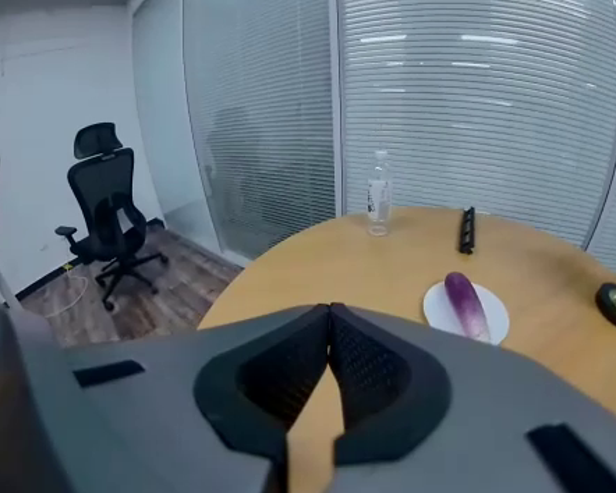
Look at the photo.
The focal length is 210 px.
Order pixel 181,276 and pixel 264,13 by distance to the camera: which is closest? pixel 264,13
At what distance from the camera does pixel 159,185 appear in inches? 77.7
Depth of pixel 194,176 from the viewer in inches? 58.1
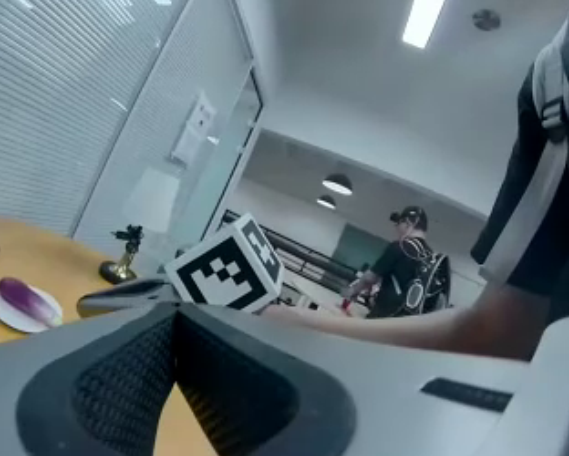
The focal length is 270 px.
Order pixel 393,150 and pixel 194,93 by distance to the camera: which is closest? pixel 194,93
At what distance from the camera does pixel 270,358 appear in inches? 3.3
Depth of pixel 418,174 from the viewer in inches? 118.5
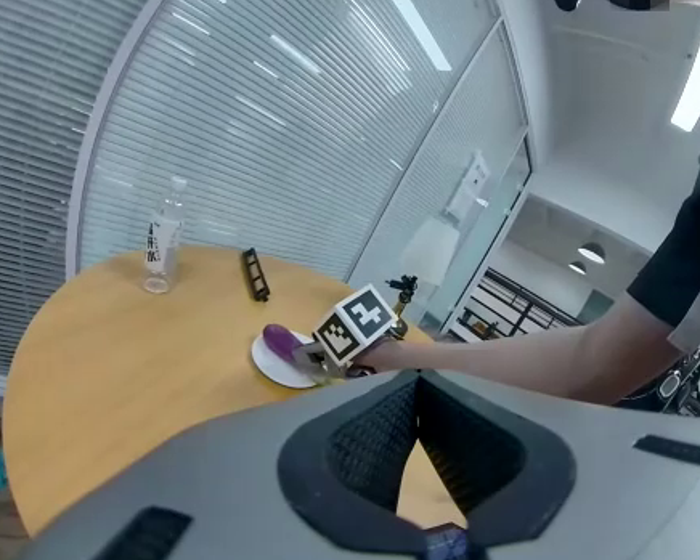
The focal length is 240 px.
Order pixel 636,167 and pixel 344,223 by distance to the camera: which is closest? pixel 344,223
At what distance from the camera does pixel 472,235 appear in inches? 77.9
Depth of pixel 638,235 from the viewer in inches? 52.7
